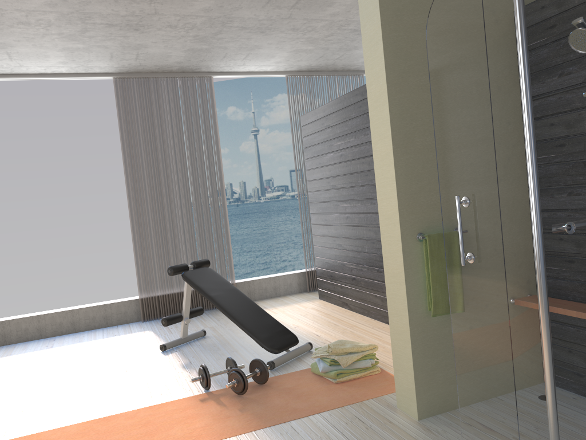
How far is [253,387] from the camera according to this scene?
3.36 meters

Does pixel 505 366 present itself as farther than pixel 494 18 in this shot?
Yes

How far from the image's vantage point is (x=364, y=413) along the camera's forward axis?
2.81m

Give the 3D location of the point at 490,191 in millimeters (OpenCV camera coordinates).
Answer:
(786, -113, 2024)

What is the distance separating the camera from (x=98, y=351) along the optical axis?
4670 millimetres

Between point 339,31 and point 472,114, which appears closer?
point 472,114

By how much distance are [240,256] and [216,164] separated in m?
30.6

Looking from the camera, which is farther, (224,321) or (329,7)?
(224,321)

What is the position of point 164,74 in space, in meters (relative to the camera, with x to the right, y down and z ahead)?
(-1.45, -1.64, 5.73)

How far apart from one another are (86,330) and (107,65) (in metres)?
2.84

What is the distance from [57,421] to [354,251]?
9.65 feet

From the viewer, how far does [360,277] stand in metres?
4.95

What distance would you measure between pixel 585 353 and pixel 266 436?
5.16ft

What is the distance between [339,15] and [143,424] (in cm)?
358

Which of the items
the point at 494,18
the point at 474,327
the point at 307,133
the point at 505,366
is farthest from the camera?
the point at 307,133

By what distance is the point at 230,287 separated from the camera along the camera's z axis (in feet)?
14.2

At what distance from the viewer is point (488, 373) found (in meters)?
2.15

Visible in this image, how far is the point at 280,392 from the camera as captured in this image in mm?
3226

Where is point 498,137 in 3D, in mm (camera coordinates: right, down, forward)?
(790, -315, 1948)

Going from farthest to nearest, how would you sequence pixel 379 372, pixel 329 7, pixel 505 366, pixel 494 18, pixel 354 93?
pixel 354 93
pixel 329 7
pixel 379 372
pixel 505 366
pixel 494 18

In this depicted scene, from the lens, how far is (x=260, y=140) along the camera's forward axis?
35.6m

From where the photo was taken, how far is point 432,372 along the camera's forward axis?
269cm

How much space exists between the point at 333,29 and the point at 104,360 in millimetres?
3648
